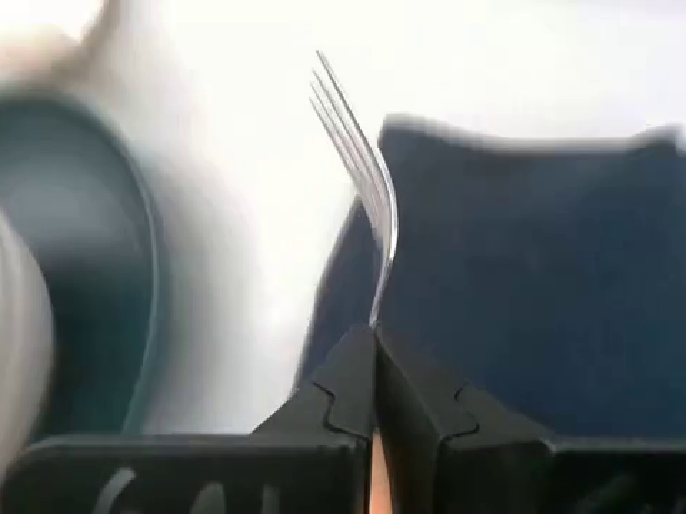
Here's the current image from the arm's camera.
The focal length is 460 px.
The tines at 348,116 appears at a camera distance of 0.171 metres.
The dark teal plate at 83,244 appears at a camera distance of 0.184 metres.
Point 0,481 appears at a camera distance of 0.126 metres.
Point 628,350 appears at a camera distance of 0.123 metres.
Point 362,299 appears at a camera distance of 0.147 metres.
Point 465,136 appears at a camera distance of 0.155 metres.
